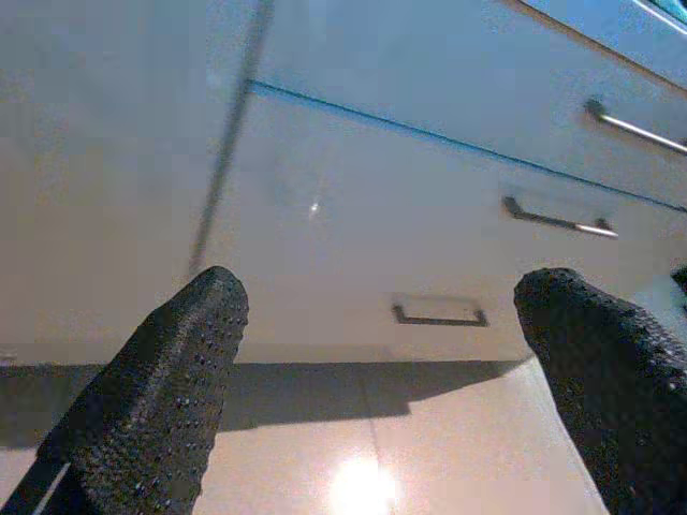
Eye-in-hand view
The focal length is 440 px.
viewer distance to point (98,61)	30 cm
nearer of point (330,479) and point (545,71)	Point (545,71)
camera-nearest of point (204,197) and point (250,469)	Point (204,197)
est. distance point (204,197) to point (330,479)	60 cm
estimated 3D distance, point (188,363) to point (98,61)	32 cm
point (188,363) camera depth	7 cm
depth to point (189,420)	7 cm
distance from point (189,420) to point (545,71)	41 cm
